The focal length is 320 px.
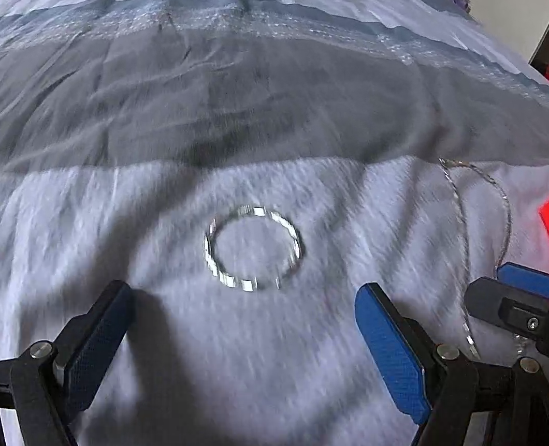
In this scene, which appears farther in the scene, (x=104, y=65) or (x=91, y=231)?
(x=104, y=65)

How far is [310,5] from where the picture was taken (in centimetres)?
33.2

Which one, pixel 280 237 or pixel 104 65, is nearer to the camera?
pixel 280 237

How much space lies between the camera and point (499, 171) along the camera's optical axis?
8.57 inches

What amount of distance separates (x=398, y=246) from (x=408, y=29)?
401mm

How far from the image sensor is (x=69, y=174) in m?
0.12

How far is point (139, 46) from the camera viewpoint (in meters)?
0.20

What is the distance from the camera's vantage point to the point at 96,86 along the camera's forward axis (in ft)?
0.53

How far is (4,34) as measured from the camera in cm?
18.4

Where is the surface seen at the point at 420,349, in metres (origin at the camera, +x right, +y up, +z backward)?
(0.041, -0.036, -0.078)

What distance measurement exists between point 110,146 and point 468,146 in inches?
10.19

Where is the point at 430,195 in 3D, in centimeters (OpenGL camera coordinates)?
(9.4, 1.5, -17.5)

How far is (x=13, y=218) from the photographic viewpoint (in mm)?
106

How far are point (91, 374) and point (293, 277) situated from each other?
3.26 inches

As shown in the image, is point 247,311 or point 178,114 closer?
point 247,311

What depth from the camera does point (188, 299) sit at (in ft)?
0.36

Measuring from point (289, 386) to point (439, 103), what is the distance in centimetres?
26.6

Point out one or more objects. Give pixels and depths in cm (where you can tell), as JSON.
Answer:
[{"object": "bed", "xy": [184, 95], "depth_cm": 17.2}, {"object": "small silver bracelet", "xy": [251, 249]}]
